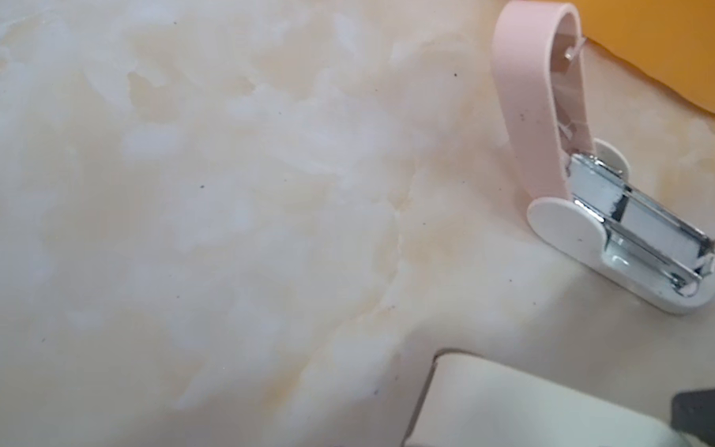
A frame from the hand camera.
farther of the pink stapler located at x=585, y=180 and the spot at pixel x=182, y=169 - The spot at pixel x=182, y=169.
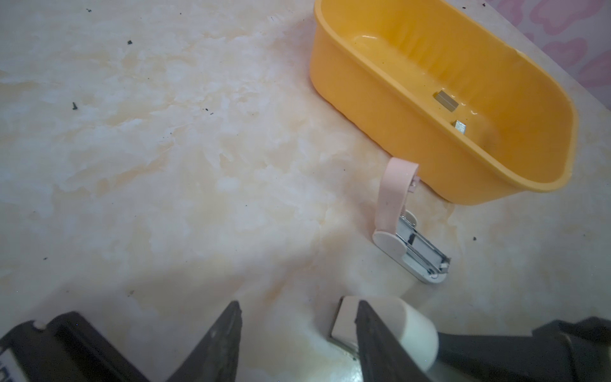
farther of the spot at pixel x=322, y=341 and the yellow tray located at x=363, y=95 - The yellow tray located at x=363, y=95.
